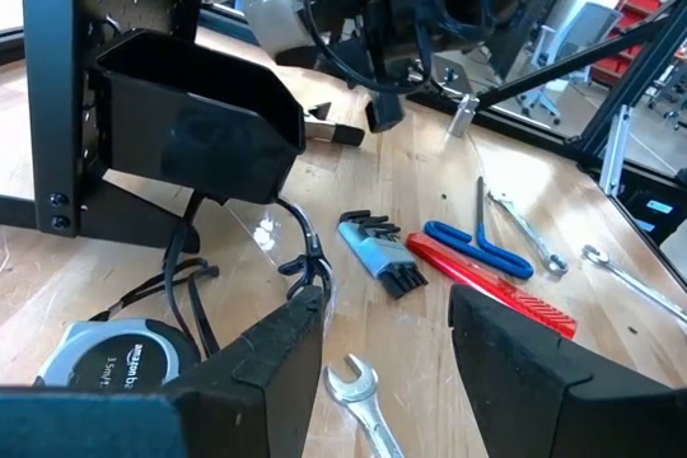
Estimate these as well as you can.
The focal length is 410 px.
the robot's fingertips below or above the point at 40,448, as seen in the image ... above
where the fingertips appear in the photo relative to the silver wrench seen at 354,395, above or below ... above
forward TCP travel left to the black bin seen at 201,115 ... 0.12 m
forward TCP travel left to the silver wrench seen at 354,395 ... 0.08 m
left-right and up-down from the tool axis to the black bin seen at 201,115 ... 0.09 m left; 0.04 m up
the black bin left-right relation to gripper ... left
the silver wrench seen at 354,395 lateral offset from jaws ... 0.01 m left
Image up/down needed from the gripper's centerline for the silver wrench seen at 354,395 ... down
